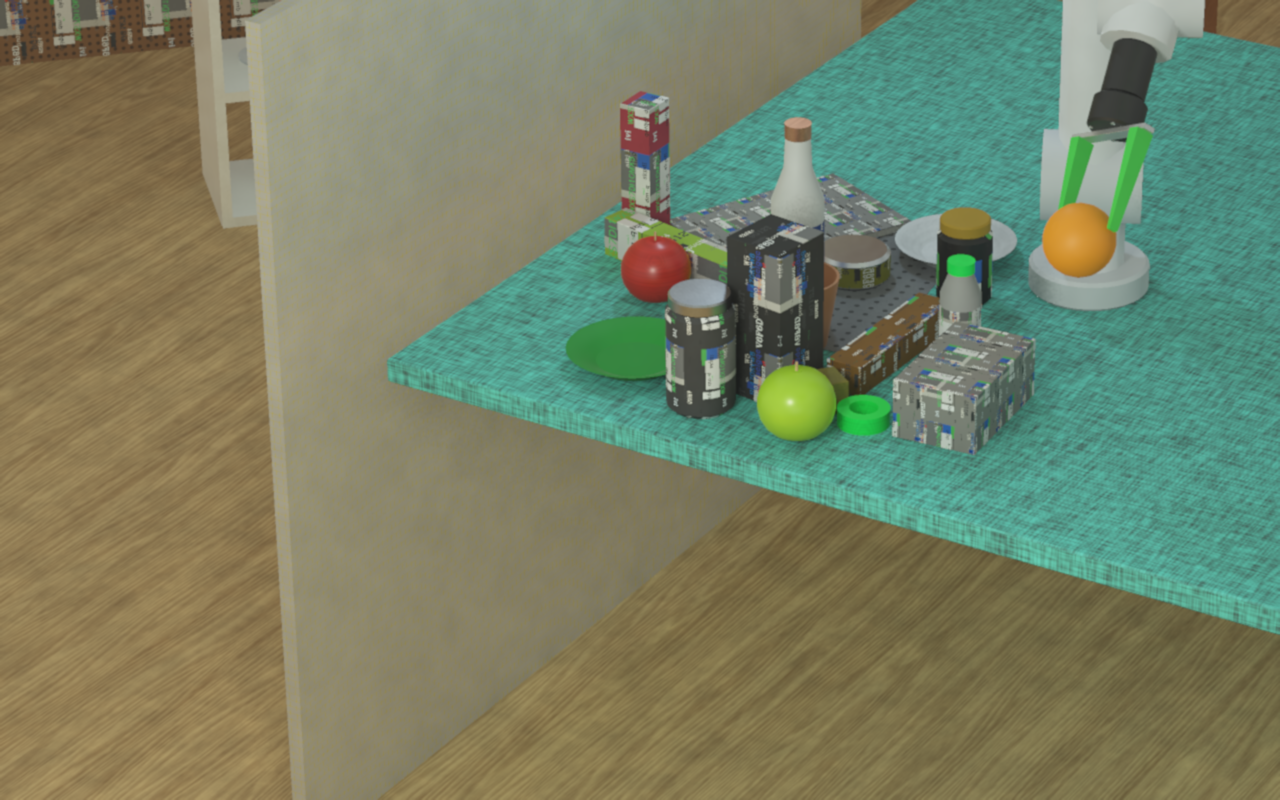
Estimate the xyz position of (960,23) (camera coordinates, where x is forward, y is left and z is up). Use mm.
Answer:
(5586, -419, 492)

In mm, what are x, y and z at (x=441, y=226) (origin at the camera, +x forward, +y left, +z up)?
(5053, 235, 205)

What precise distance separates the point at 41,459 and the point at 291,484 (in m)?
1.212

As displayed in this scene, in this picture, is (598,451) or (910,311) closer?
(910,311)

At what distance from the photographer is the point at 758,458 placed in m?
4.530

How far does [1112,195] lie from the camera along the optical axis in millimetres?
4774

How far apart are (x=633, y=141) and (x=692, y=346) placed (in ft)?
1.466

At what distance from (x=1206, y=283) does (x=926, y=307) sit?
0.354 meters

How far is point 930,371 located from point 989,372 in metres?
0.063

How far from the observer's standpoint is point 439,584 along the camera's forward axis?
5.245 m

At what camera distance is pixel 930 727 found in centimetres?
537.0

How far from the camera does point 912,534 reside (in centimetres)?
580.9

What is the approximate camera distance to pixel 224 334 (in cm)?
637.8

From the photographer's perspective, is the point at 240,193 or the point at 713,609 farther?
the point at 240,193

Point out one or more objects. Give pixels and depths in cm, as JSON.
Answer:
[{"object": "jar", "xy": [700, 349], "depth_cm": 456.5}, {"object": "box", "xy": [888, 344], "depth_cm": 468.1}]

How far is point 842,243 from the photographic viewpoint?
4915 millimetres

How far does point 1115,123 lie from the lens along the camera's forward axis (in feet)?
14.852
